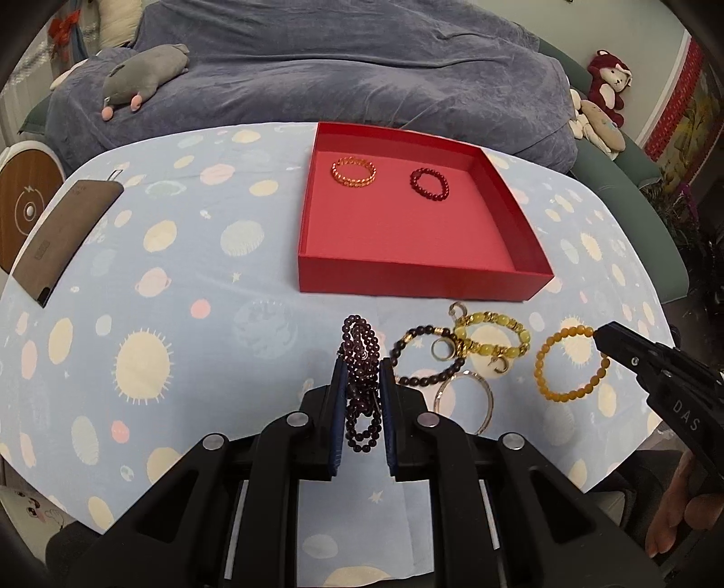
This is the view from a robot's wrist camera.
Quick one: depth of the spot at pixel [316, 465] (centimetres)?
about 6.0 cm
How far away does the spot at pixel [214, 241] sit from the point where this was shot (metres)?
about 0.252 m
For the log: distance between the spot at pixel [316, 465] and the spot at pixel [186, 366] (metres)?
about 0.182 m
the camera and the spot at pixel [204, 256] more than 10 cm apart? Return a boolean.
true
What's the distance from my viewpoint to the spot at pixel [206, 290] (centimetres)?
about 22.4 cm
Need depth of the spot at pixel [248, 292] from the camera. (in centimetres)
about 23.0 cm
